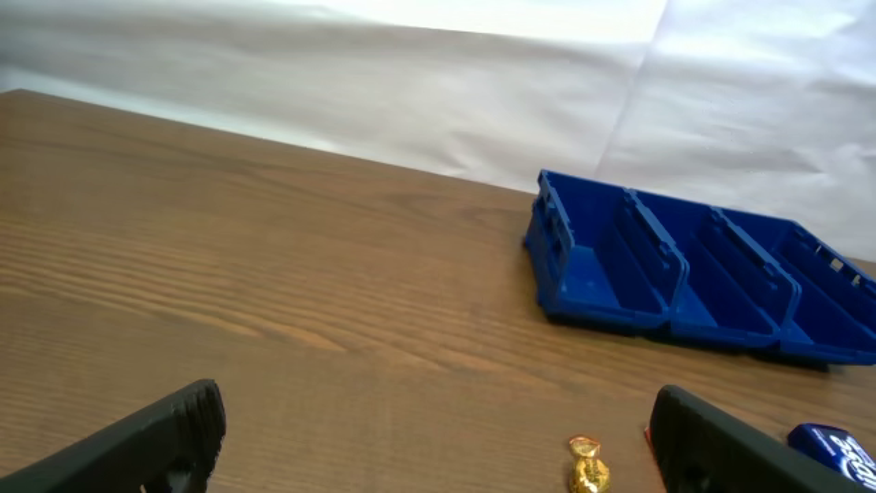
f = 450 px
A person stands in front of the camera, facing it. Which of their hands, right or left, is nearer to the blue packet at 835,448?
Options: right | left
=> left
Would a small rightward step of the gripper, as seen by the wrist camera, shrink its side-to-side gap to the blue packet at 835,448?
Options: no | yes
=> yes
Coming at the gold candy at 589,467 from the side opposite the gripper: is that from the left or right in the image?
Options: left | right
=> right
